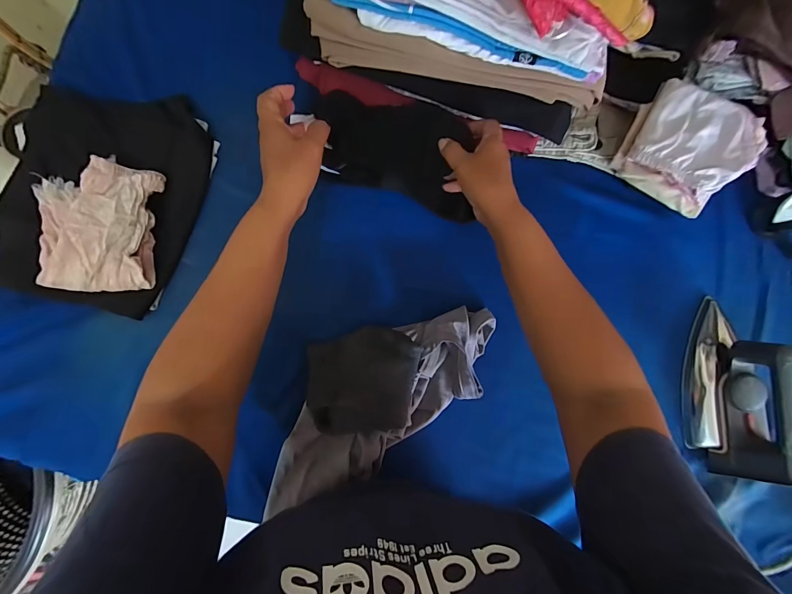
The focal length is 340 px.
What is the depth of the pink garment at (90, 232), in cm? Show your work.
Edges: (96, 155), (96, 293)
Real span ≈ 17.3 cm
Apparent span = 293 − 155 = 138 px
Distance from the camera = focal length × real span / apparent span = 340 × 17.3 / 138 = 42.6 cm
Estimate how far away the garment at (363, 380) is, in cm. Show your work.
Edges: (307, 374), (416, 374)
Real span ≈ 13.7 cm
Apparent span = 416 − 307 = 109 px
Distance from the camera = focal length × real span / apparent span = 340 × 13.7 / 109 = 42.7 cm
